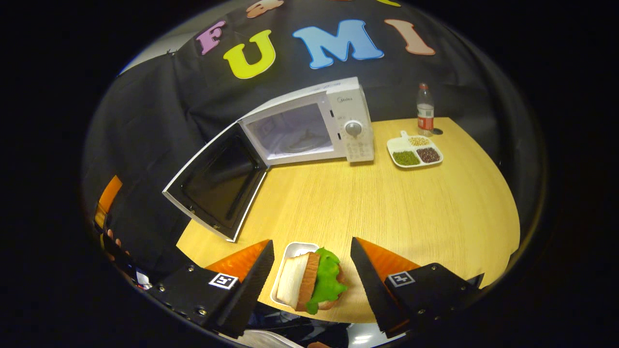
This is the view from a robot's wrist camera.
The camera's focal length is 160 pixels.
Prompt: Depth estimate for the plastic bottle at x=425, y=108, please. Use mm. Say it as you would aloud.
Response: three hundred sixty-two millimetres

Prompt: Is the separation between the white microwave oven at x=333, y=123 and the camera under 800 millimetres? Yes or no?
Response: yes

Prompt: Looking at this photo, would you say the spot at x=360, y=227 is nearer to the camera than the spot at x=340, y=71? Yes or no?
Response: yes

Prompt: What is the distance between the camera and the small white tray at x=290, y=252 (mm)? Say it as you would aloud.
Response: two hundred sixty-six millimetres

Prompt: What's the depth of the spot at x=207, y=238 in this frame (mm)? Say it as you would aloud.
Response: four hundred seven millimetres

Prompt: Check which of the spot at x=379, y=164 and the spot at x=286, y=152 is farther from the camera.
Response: the spot at x=286, y=152

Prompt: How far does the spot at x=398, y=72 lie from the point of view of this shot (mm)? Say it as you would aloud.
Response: four hundred forty-four millimetres

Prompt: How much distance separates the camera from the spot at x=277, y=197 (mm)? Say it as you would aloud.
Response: four hundred fifty-five millimetres

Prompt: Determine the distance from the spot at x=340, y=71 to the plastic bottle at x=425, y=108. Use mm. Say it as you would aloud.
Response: three hundred ninety-eight millimetres

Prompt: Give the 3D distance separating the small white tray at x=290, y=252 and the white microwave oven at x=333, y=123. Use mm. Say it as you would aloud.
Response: three hundred sixty-eight millimetres

